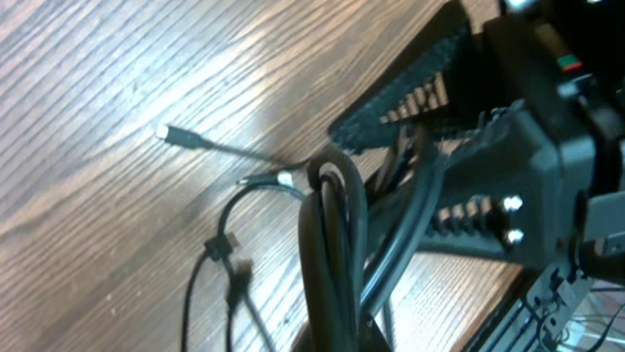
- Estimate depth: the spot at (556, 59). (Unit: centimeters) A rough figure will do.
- Its depth is about 12 centimeters.
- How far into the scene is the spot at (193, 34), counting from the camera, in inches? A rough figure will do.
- It's about 13 inches away.
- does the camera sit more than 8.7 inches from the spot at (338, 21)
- yes
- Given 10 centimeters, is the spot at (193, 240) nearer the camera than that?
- no
